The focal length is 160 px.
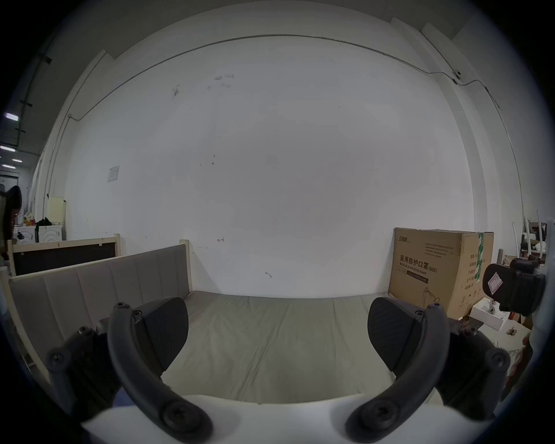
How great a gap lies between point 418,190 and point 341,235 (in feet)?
2.665

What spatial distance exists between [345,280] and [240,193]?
3.100 feet

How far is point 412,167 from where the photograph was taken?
40.01 inches

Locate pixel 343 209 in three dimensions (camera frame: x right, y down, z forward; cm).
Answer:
(44.4, -8.9, 105.4)

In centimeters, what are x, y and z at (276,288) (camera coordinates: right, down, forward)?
(-0.9, 45.0, 107.4)

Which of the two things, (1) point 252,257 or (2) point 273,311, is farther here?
(1) point 252,257

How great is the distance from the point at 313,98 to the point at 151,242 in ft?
5.796

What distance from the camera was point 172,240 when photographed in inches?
43.06

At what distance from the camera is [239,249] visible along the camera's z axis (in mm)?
1083

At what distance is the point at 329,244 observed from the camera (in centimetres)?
106.0

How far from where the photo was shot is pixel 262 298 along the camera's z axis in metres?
1.050

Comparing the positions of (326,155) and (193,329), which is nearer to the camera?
(193,329)

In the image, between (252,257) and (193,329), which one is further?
(252,257)

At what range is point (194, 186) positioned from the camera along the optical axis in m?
1.087

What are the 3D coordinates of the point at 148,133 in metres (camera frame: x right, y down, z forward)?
(-1.219, -0.839, 1.083)

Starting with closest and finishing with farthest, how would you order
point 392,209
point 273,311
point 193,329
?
point 193,329 → point 273,311 → point 392,209

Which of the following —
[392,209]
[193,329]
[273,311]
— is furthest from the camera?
[392,209]

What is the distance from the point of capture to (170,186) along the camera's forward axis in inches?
42.86

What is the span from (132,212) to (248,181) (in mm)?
1127

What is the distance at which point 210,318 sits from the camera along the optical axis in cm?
73.8

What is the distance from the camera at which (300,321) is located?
0.757m

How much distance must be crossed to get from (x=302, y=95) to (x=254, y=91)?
1.279ft

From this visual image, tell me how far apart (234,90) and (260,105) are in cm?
31.8
